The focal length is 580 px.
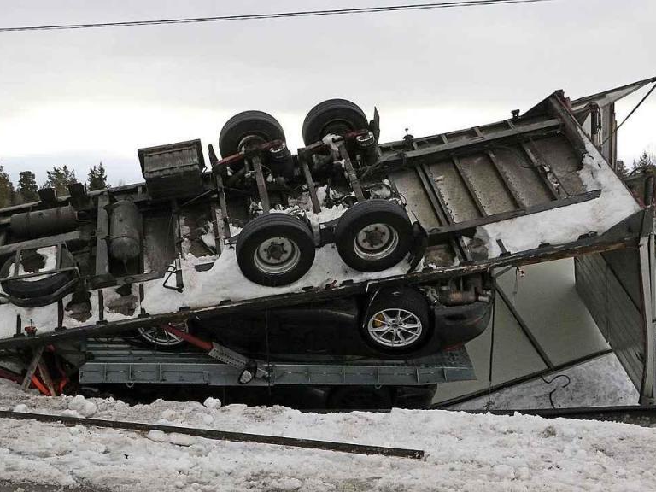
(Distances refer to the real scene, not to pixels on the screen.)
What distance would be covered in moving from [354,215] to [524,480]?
2.55 meters

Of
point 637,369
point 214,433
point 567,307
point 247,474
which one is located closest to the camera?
point 247,474

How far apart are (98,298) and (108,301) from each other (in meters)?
0.09

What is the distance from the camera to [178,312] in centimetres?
533

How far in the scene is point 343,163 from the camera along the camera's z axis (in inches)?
247

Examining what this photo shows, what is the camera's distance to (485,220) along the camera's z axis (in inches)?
226

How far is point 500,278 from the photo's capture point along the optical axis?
26.3ft

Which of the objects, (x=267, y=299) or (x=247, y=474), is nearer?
(x=247, y=474)

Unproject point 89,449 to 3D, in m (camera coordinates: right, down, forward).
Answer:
(-1.57, 1.34, 3.76)

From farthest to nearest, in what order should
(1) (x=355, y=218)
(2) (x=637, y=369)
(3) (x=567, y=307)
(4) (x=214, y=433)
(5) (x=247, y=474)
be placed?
(3) (x=567, y=307), (2) (x=637, y=369), (1) (x=355, y=218), (4) (x=214, y=433), (5) (x=247, y=474)

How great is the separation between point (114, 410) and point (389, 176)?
12.4 ft

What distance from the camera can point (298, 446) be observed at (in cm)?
387

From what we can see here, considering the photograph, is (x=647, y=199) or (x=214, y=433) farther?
(x=647, y=199)

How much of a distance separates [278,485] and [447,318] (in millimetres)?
2881

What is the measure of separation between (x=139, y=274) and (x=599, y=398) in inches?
233

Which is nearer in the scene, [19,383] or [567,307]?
[19,383]

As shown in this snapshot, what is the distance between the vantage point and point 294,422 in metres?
4.37

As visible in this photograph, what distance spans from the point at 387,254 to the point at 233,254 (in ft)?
4.76

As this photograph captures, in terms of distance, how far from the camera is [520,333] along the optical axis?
25.7 feet

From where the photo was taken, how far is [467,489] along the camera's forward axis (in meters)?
3.18

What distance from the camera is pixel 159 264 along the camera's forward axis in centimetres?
617

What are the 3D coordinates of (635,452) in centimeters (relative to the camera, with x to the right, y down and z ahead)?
(193, 130, 378)

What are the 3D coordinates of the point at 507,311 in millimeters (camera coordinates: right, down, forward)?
(2376, 865, 7871)
